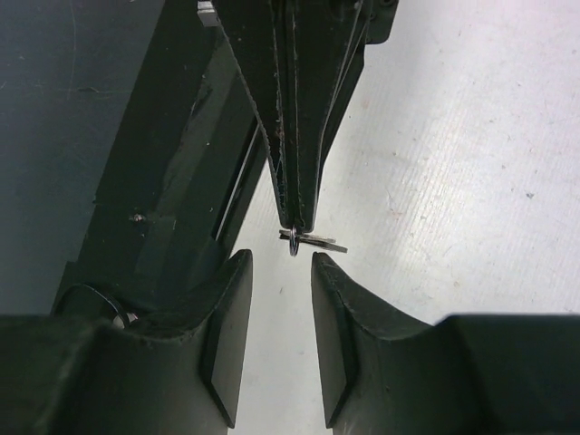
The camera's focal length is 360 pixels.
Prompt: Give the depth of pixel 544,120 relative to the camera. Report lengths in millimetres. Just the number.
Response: 291

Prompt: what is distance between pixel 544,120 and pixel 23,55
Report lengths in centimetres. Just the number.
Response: 52.2

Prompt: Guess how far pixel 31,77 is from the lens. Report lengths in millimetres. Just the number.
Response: 385

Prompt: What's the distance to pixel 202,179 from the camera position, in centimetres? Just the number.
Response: 34.3

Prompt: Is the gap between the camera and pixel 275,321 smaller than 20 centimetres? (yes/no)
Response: No

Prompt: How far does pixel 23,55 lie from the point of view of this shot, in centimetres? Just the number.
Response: 38.9

